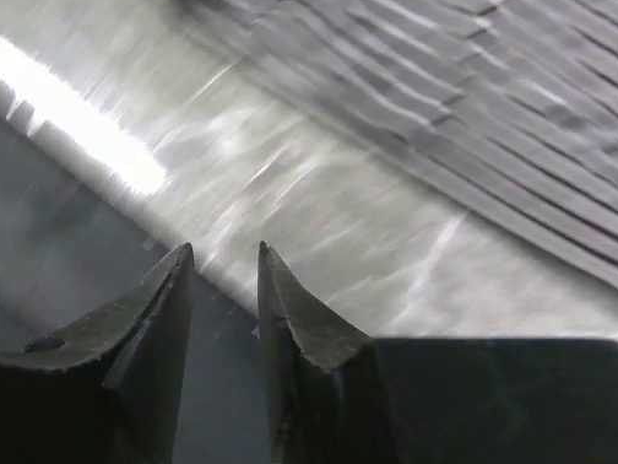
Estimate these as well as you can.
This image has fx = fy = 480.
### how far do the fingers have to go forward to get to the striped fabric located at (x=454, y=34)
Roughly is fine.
102mm.

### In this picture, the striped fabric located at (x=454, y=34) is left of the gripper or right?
Right.

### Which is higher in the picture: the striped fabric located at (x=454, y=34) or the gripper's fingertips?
The striped fabric located at (x=454, y=34).

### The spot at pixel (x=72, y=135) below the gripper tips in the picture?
No.

